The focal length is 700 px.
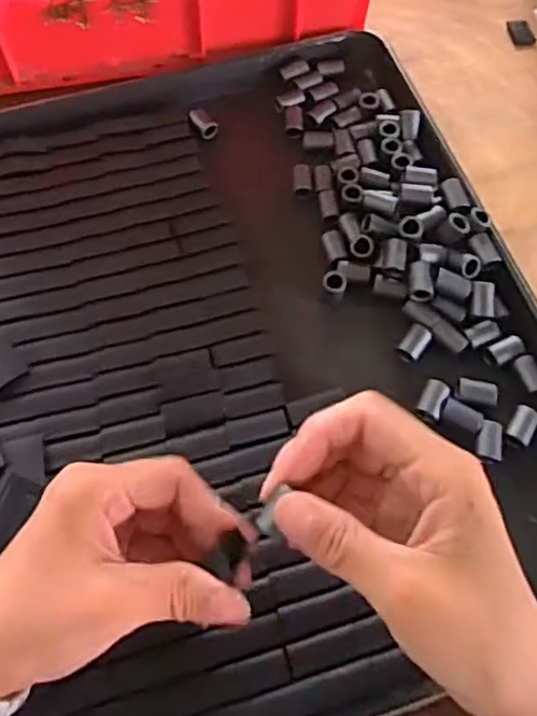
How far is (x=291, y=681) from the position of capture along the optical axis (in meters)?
0.355

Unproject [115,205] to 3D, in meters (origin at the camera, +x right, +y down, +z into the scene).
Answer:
(-0.101, -0.102, 0.444)

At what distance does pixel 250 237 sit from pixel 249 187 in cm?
3.8

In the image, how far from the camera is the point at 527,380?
1.342 feet

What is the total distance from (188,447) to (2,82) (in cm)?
30.0

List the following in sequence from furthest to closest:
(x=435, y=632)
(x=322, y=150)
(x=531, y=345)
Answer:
(x=322, y=150), (x=531, y=345), (x=435, y=632)

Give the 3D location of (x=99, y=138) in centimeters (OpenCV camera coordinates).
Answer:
(-11.8, -15.4, 46.1)

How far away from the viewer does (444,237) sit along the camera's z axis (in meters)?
0.421

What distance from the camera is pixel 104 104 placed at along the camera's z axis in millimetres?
475

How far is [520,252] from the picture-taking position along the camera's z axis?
452mm

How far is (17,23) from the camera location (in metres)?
0.430

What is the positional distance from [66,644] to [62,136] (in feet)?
1.046

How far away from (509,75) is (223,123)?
0.218 metres

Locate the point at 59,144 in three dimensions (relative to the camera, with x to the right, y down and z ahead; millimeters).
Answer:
(-145, -149, 458)

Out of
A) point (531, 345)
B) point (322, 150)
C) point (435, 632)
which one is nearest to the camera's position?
point (435, 632)

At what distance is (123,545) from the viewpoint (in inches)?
13.51

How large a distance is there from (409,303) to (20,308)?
232 millimetres

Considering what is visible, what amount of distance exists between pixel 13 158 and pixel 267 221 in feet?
0.595

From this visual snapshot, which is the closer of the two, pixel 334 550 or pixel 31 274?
pixel 334 550

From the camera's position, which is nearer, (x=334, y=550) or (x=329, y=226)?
(x=334, y=550)

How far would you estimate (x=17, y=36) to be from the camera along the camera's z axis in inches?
17.30

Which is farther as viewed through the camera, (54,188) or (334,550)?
(54,188)

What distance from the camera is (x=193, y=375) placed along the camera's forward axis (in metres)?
0.398
